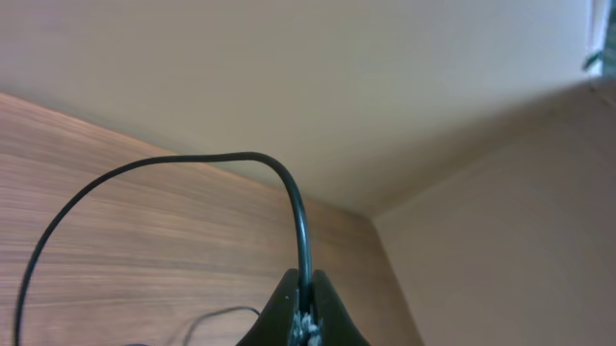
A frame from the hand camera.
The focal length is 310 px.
Report the depth value at the spot at pixel (204,215). (Unit: cm) Number only.
Answer: 56.0
Camera distance of the spot at pixel (280,144)? (Unit: cm) Number only.
Answer: 67.8
Distance of the spot at pixel (130,148) from the lens? (Unit: cm) Number only.
Answer: 51.8
Between the spot at pixel (274,253) and the spot at pixel (76,39), which is at greater depth?
Answer: spot at pixel (274,253)
Is the spot at pixel (282,212) farther from the camera than the spot at pixel (381,259), or is it the other way around?
Answer: spot at pixel (381,259)
